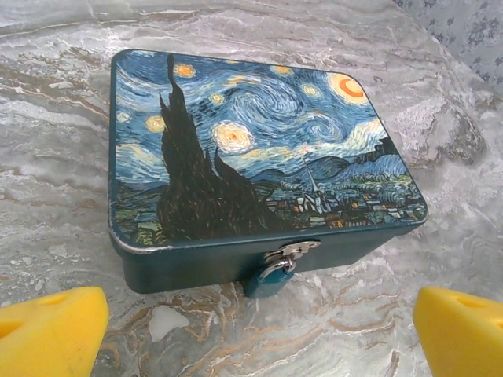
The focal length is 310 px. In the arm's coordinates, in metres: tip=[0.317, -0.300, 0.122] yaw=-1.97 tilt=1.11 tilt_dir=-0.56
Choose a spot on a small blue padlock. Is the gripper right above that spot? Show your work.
Small blue padlock: at (264, 284)
Where the gripper would land: (205, 355)
Gap right in the image ~ 0.027 m
Gap up in the image ~ 0.034 m
Image right, in the arm's axes = (cos(yaw), sin(yaw)) = (cos(-1.97), sin(-1.97)) = (-0.389, -0.921)
Image up, in the arm's axes = (-sin(yaw), cos(yaw)) = (0.921, -0.389)
Move = gap right * image right + gap up * image up = 0.027 * (-0.389, -0.921) + 0.034 * (0.921, -0.389) = (0.021, -0.038) m
Goal = tip + move = (0.317, -0.300) + (0.021, -0.038) = (0.338, -0.338) m
Length of the move = sqrt(0.021**2 + (-0.038)**2) = 0.043 m
Lined up (within 0.02 m)? 0.043 >= 0.02, so no
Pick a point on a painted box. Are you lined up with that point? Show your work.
Painted box: at (241, 160)
Where the gripper would land: (205, 355)
Gap right in the image ~ -0.002 m
Gap up in the image ~ 0.079 m
Image right, in the arm's axes = (cos(yaw), sin(yaw)) = (cos(-1.97), sin(-1.97)) = (-0.389, -0.921)
Image up, in the arm's axes = (-sin(yaw), cos(yaw)) = (0.921, -0.389)
Move = gap right * image right + gap up * image up = -0.002 * (-0.389, -0.921) + 0.079 * (0.921, -0.389) = (0.074, -0.029) m
Goal = tip + move = (0.317, -0.300) + (0.074, -0.029) = (0.391, -0.329) m
Length of the move = sqrt(0.074**2 + (-0.029)**2) = 0.079 m
Lined up (within 0.02 m)? 0.079 >= 0.02, so no
